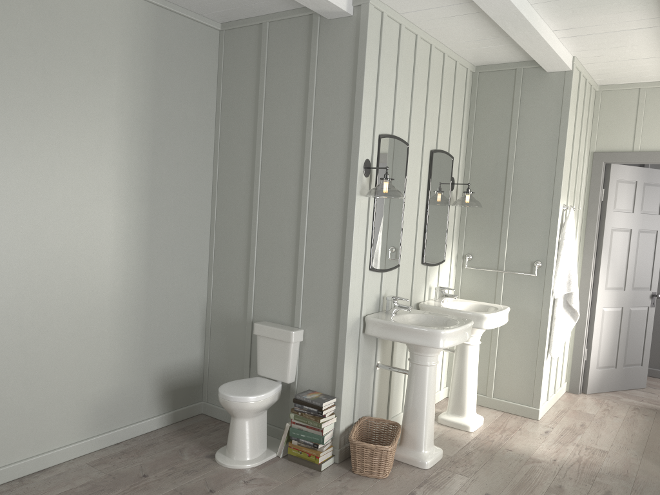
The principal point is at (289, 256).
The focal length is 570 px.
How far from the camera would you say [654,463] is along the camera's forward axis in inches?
149

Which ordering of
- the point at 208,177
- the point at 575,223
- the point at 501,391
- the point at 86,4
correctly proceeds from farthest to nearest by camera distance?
the point at 575,223
the point at 501,391
the point at 208,177
the point at 86,4

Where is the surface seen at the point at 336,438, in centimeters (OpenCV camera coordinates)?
(28, 111, 349)

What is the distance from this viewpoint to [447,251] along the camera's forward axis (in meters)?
4.62

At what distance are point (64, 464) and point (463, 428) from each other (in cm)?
271

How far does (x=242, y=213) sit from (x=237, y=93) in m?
0.82

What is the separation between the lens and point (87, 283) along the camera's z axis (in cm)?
331

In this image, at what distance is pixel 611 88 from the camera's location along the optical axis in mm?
4976

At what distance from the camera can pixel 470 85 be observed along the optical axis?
15.3 feet

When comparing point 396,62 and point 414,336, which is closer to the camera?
point 414,336

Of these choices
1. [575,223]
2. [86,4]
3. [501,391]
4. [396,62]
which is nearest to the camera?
[86,4]

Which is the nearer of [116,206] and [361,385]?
[116,206]

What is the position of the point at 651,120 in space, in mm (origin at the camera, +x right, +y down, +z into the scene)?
(3062, -1152, 4818)

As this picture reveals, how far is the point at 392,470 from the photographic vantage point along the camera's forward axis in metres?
3.44

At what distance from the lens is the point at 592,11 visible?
3.31 meters

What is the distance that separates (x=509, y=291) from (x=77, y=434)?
3336 mm

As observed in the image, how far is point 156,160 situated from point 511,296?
9.63ft

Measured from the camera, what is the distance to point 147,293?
3677 mm

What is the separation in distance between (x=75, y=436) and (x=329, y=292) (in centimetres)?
173

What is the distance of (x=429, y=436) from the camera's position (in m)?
3.56

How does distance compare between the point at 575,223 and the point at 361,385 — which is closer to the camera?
the point at 361,385

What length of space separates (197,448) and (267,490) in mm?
658

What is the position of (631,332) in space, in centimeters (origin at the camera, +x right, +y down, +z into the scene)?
(322, 72, 538)
